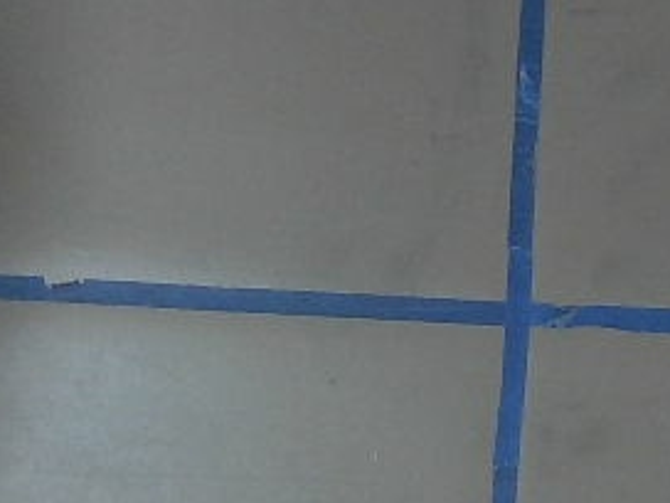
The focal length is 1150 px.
Estimate depth: the point at x=395, y=427.
A: 461 mm B: 278 mm
A: 461 mm
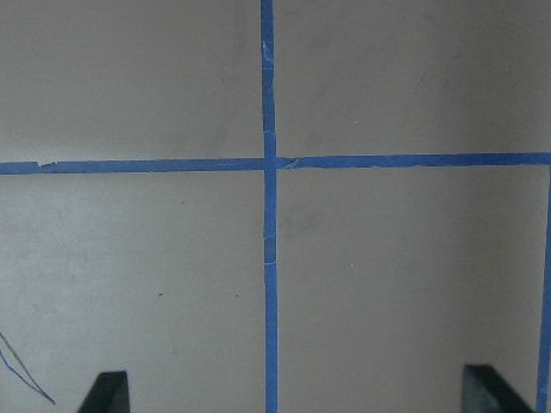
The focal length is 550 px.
Estimate depth: the point at x=47, y=60.
A: 428 mm B: 839 mm
A: 428 mm
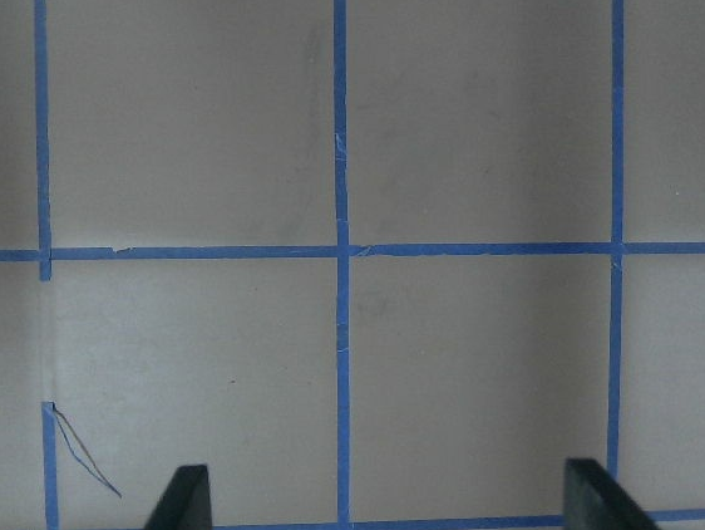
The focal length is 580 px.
Estimate depth: the point at x=235, y=77.
A: 785 mm B: 479 mm C: 1287 mm D: 293 mm
B: 479 mm
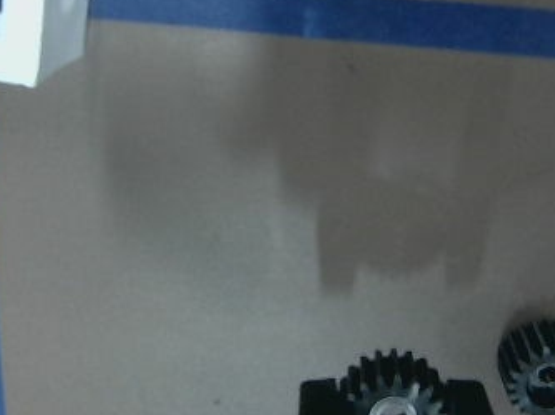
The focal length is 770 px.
Estimate depth: the point at x=445, y=304.
A: 625 mm B: 99 mm C: 184 mm D: 339 mm
C: 184 mm
